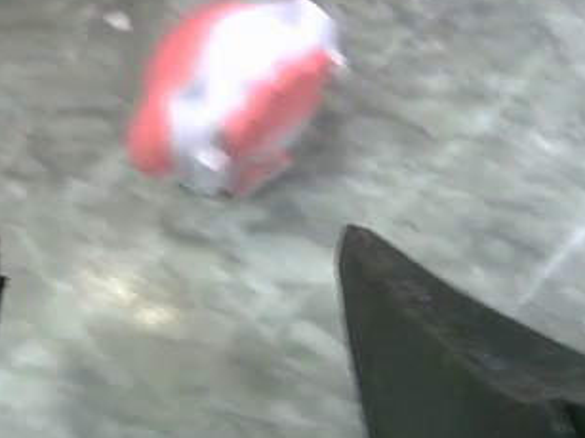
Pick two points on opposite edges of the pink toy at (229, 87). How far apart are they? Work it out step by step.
Physical size ~ 4.0 cm
Edges: (159, 45), (303, 132)
Apparent size = sqrt((303 - 159)**2 + (132 - 45)**2) = 168 px
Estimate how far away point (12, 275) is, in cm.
20.4
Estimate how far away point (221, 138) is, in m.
0.16
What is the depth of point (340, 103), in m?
0.22
